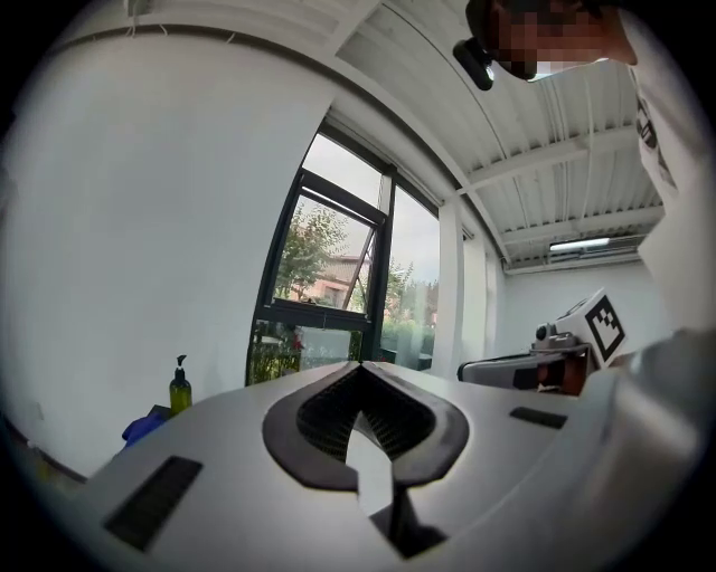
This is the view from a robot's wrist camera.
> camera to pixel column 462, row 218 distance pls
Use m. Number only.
2.060
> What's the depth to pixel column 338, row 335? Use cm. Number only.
113.9
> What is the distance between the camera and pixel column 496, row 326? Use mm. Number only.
2512
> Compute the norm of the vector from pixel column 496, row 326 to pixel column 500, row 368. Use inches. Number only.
135.4
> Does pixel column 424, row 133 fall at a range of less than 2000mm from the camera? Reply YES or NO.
YES.
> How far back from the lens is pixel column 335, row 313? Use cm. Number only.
100.0
